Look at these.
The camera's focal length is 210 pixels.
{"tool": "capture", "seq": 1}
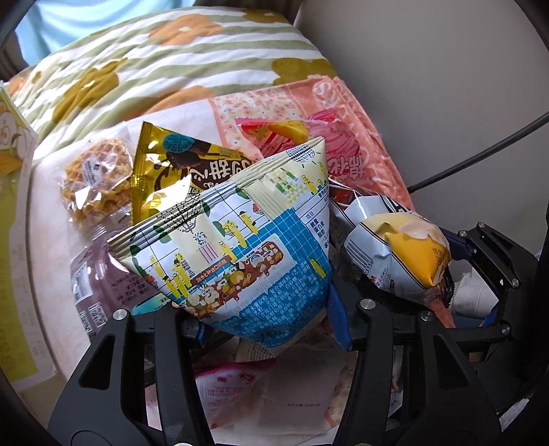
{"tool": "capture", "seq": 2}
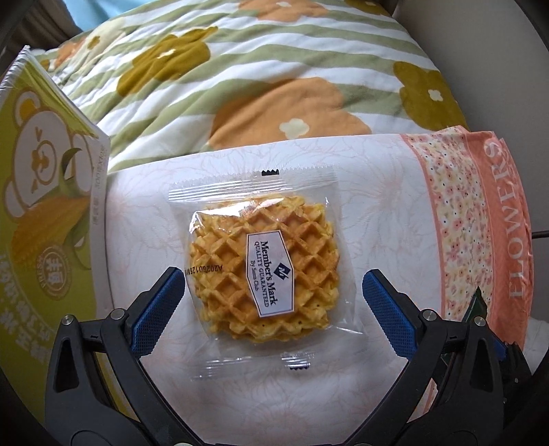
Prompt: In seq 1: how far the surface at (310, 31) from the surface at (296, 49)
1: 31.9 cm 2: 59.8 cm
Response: 1

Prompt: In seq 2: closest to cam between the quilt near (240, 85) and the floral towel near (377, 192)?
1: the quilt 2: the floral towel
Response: 2

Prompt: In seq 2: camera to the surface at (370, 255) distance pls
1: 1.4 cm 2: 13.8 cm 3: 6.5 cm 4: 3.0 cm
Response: 2

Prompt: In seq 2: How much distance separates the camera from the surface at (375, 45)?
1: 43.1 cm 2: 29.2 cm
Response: 1

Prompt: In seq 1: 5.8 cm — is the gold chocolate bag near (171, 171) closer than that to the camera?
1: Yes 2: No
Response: 2

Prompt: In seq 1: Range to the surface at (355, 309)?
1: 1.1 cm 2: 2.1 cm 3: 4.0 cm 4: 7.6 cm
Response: 4

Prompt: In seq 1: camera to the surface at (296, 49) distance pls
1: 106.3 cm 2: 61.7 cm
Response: 2

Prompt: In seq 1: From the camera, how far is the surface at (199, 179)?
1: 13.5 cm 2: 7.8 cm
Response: 1

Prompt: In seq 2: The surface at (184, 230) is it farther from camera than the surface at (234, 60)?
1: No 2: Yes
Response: 1

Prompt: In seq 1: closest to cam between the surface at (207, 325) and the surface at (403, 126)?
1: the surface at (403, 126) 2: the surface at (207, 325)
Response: 2

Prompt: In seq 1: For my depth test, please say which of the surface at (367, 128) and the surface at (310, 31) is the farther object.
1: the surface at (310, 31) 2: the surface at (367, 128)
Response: 1

